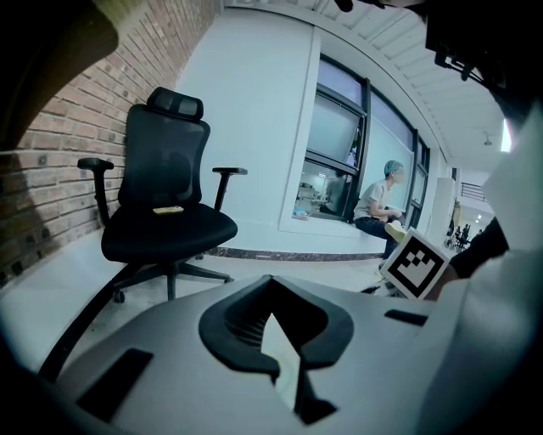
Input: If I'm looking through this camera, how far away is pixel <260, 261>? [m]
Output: 1.076
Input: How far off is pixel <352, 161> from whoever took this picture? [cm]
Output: 144.8
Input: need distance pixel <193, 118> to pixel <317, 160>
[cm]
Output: 119.4
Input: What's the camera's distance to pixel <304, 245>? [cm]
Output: 114.3
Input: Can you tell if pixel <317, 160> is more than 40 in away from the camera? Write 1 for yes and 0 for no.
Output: 1
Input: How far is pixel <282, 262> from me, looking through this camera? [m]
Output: 1.122
